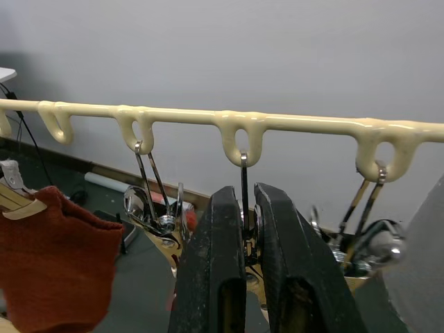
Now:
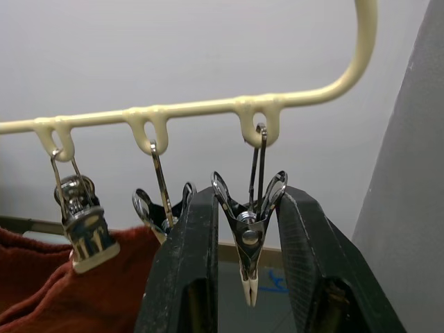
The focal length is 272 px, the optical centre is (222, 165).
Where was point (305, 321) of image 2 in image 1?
on the gripper
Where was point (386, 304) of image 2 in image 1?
on the gripper
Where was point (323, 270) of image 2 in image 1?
on the gripper
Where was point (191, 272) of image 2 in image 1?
on the gripper
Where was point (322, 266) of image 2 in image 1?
on the gripper
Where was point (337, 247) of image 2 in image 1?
on the gripper
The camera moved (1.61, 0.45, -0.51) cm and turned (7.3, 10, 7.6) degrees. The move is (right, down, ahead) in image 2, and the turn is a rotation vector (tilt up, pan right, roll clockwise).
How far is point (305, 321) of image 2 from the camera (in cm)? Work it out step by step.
Match in image 1: it moves with the camera, so can't triangulate
Depth ≈ 6.9 cm
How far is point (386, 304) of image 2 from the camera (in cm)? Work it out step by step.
Match in image 1: it moves with the camera, so can't triangulate
Depth ≈ 5.8 cm
